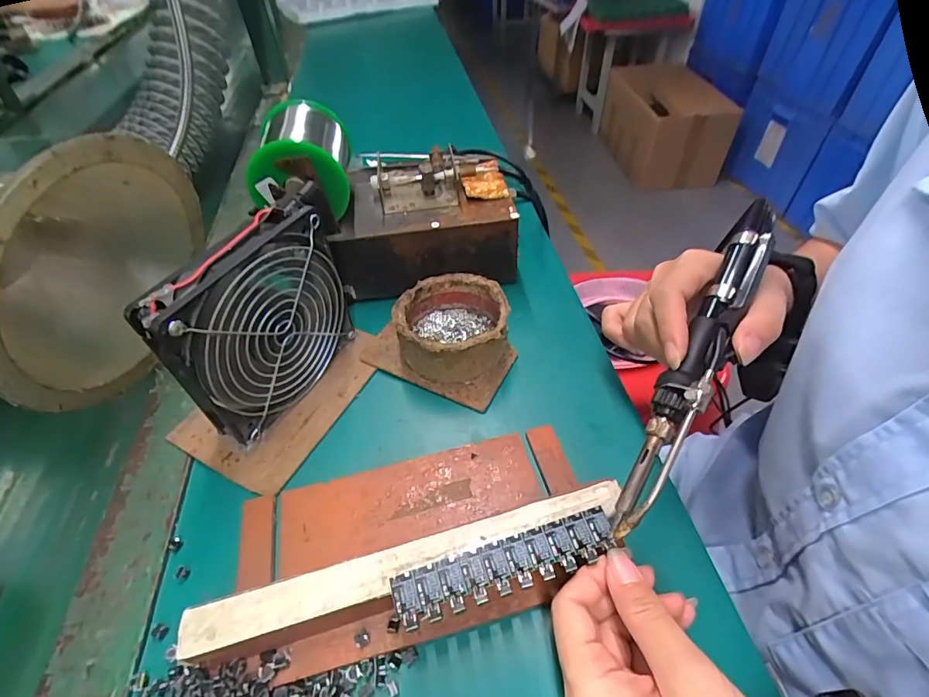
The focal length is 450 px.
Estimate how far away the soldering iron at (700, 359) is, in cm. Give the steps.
Opposite edges: (769, 204), (614, 539)
Actual span across the line of sight: about 19.4 cm
Span in the image = sqrt((769 - 614)^2 + (539 - 204)^2) = 369 px
Depth = focal length * actual span / span in the image = 450 * 19.4 / 369 = 23.7 cm
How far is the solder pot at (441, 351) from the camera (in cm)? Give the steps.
Opposite edges: (392, 319), (508, 319)
Actual span across the line of sight: about 8.9 cm
Span in the image = 508 - 392 = 116 px
Depth = focal length * actual span / span in the image = 450 * 8.9 / 116 = 34.5 cm
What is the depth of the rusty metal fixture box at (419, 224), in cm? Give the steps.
Opposite edges: (328, 237), (518, 237)
Actual span across the line of sight: about 17.0 cm
Span in the image = 518 - 328 = 190 px
Depth = focal length * actual span / span in the image = 450 * 17.0 / 190 = 40.3 cm
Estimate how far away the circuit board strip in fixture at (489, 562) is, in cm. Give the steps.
Opposite edges: (393, 606), (611, 529)
Actual span across the line of sight: about 11.0 cm
Span in the image = sqrt((611 - 393)^2 + (606 - 529)^2) = 231 px
Depth = focal length * actual span / span in the image = 450 * 11.0 / 231 = 21.4 cm
